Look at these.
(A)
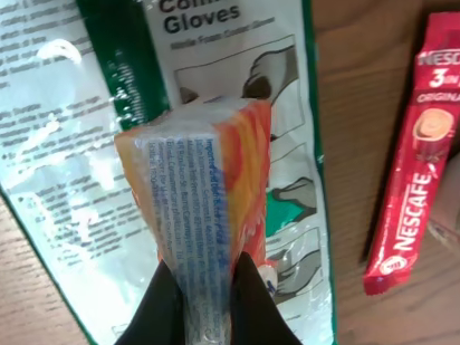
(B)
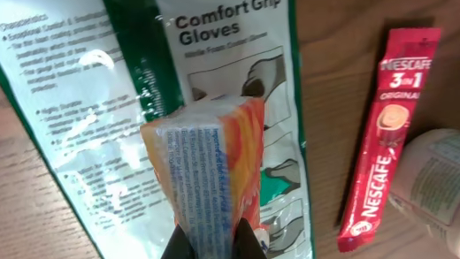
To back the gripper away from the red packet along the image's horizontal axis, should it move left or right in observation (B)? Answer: left
